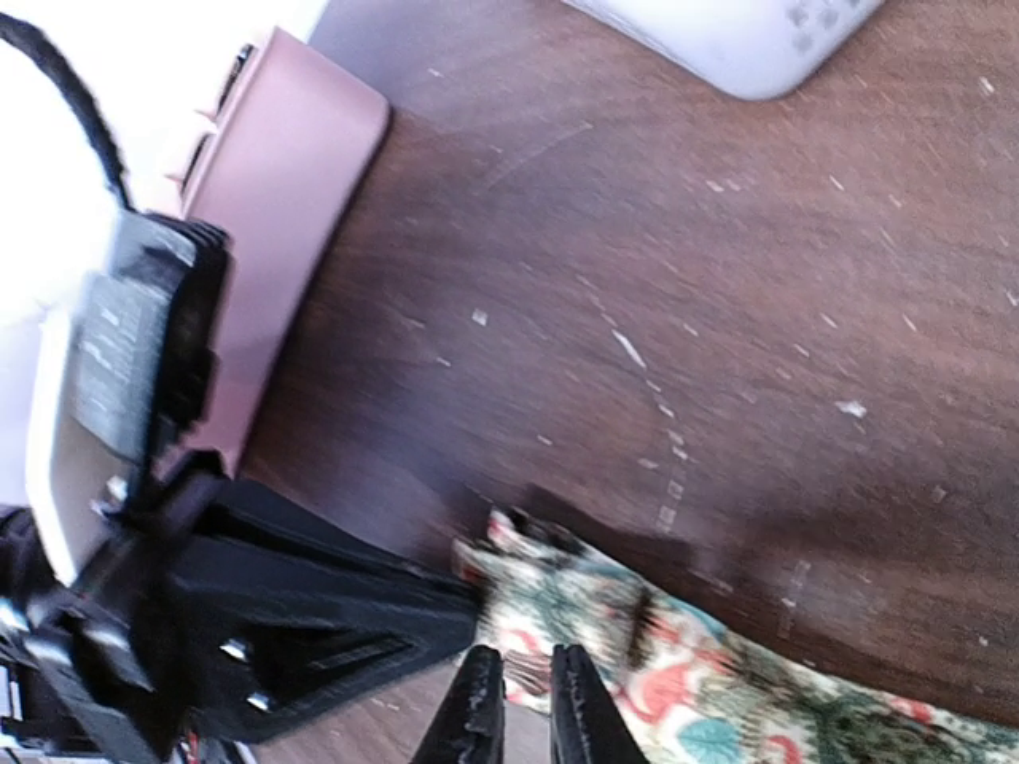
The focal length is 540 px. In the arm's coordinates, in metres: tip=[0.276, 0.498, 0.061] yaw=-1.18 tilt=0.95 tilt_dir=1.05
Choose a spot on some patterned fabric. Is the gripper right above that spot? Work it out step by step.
Patterned fabric: at (702, 693)
Where the gripper would land: (615, 641)
Error right in the image ≈ 0.018 m
Error up in the image ≈ -0.013 m
Image right, in the arm's axes = (cos(yaw), sin(yaw)) = (cos(-1.18), sin(-1.18)) = (0.381, -0.925)
Image up, in the arm's axes = (-sin(yaw), cos(yaw)) = (0.925, 0.381)
Move = error right × image right + error up × image up = 0.018 × (0.381, -0.925) + (-0.013) × (0.925, 0.381) = (-0.005, -0.022) m
Target = tip + move = (0.276, 0.498) + (-0.005, -0.022) = (0.271, 0.476) m
Length of the move = √((-0.005)² + (-0.022)²) = 0.023 m
Lined up (within 0.02 m)? 0.023 ≥ 0.02, so no
